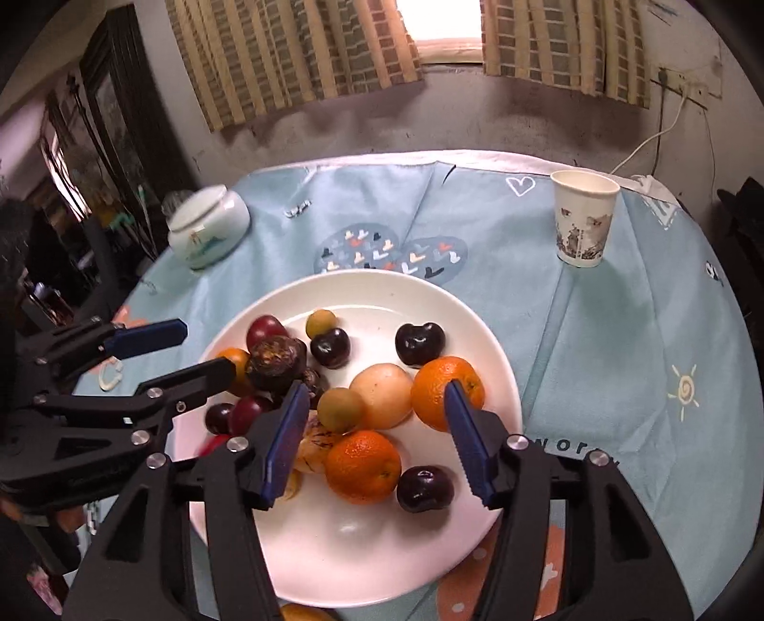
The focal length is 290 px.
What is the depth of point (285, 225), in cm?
39.0
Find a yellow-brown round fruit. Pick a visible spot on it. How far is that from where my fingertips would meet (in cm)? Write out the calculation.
Where the fingertips would meet: pixel (380, 392), depth ≈ 12.9 cm
Yellow-brown round fruit: pixel (340, 410), depth ≈ 16.4 cm
Ahead = object depth - fingertip depth = 16.4 - 12.9 = 3.5 cm
Right of the fingertips ≈ -2.3 cm
Down from the fingertips ≈ 2.1 cm
Total distance = sqrt(ahead^2 + right^2 + down^2) = sqrt(3.5^2 + (-2.3)^2 + 2.1^2) = 4.7 cm
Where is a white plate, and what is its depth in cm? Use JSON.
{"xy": [357, 549], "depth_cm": 13.7}
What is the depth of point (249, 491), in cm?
6.1
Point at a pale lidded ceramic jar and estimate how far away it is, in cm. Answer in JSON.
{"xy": [207, 227], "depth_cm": 34.3}
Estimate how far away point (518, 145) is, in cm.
73.3
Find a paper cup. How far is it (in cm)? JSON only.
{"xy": [583, 217], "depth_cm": 20.4}
